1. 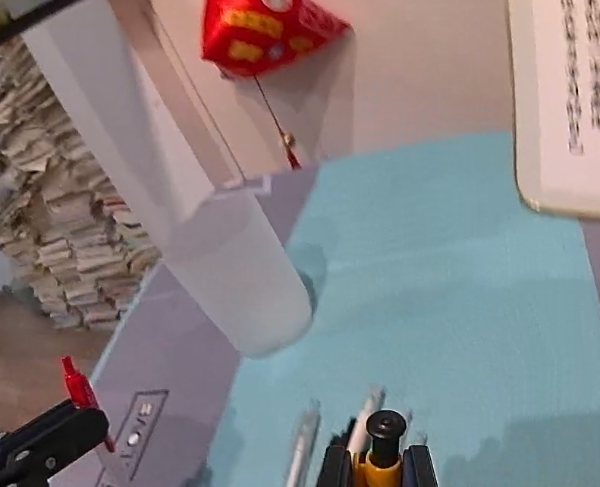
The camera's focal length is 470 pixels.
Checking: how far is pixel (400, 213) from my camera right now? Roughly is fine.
~40 cm

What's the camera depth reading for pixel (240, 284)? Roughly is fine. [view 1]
~30 cm

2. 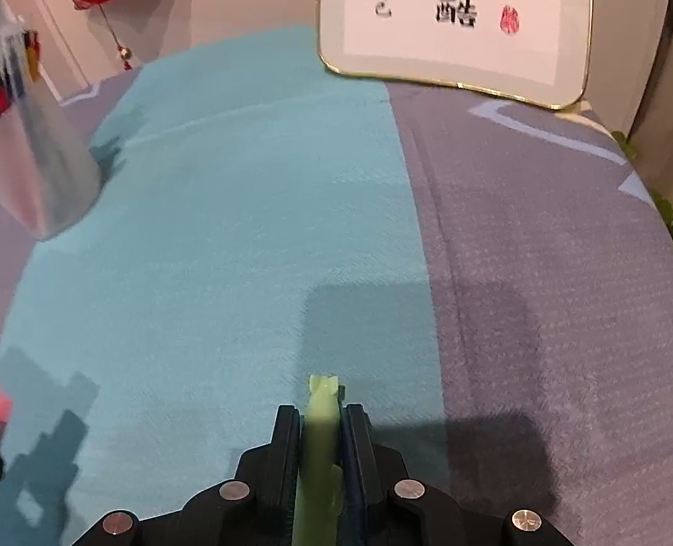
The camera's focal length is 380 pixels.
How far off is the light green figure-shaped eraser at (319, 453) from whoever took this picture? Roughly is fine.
~11 cm

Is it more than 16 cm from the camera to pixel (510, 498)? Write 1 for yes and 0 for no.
0

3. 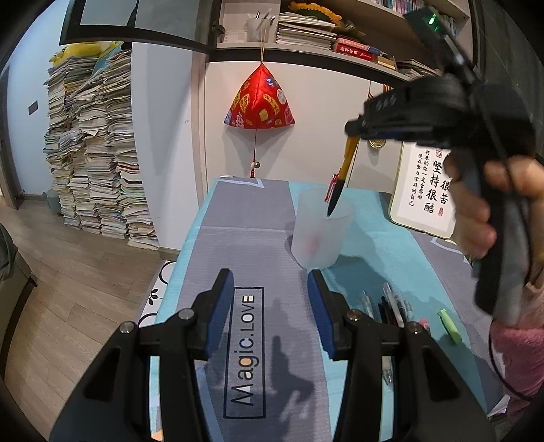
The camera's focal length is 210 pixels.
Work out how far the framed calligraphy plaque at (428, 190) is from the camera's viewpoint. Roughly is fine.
~37 cm

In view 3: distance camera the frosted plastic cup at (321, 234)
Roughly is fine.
~25 cm

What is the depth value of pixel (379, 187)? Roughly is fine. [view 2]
~19 cm

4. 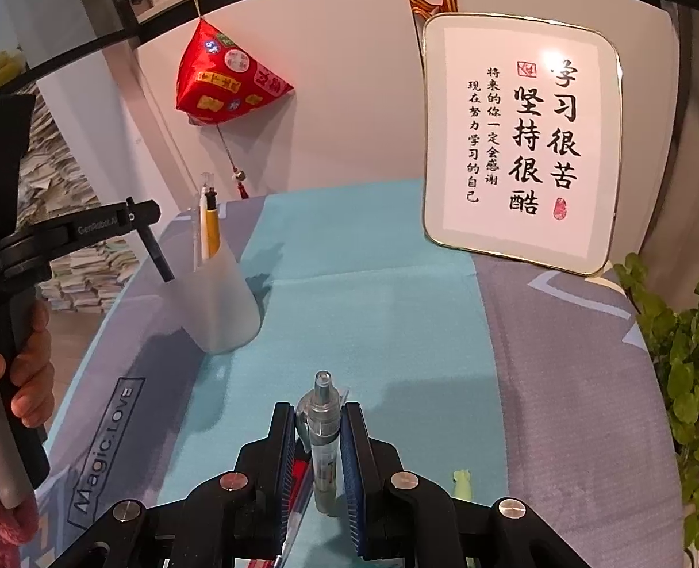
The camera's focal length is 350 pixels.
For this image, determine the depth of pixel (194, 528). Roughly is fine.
~5 cm

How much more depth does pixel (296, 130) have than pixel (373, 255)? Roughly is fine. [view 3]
~30 cm

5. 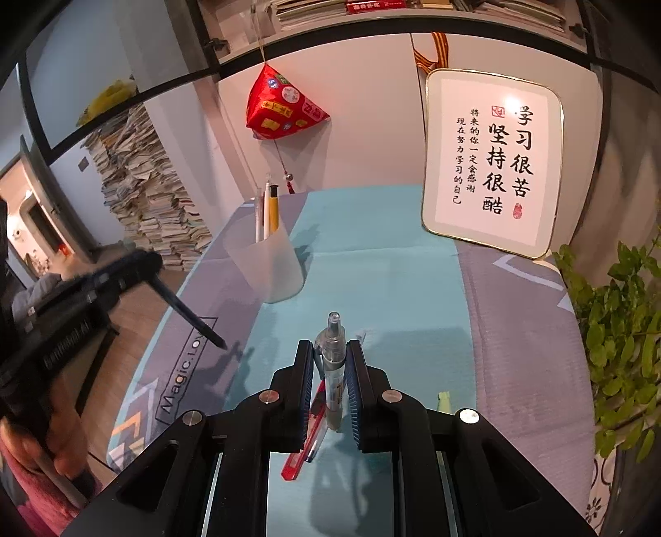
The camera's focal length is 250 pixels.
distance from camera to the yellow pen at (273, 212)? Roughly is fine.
~27 cm

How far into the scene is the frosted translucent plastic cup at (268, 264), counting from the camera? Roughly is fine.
~28 cm

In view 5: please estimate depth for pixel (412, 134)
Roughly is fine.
~53 cm

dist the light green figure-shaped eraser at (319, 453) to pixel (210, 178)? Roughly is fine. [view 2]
~17 cm

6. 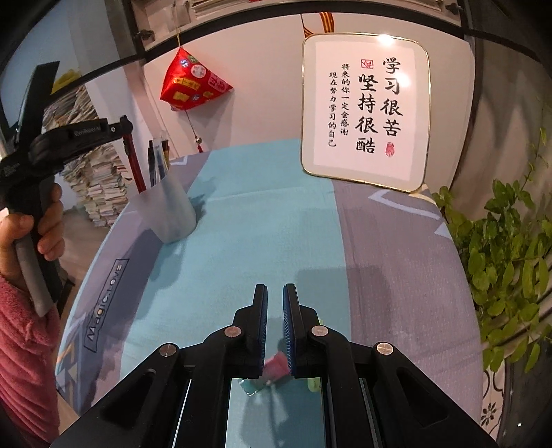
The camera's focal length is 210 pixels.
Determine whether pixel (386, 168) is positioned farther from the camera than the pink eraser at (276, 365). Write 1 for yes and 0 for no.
1

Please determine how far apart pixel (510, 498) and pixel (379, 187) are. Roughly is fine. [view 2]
~15 cm

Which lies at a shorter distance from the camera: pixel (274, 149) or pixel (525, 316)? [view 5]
pixel (525, 316)

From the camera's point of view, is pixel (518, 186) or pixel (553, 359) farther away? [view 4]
pixel (518, 186)

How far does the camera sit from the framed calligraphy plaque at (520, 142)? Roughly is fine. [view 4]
~28 cm

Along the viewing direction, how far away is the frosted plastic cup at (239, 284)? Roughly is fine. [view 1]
~30 cm

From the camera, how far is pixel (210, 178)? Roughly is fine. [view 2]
~21 cm

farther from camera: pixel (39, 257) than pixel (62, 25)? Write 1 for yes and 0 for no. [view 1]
1

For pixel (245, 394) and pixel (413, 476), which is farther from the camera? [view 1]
pixel (245, 394)

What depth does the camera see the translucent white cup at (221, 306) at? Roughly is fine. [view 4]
~27 cm

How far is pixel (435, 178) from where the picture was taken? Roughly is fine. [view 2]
~19 cm

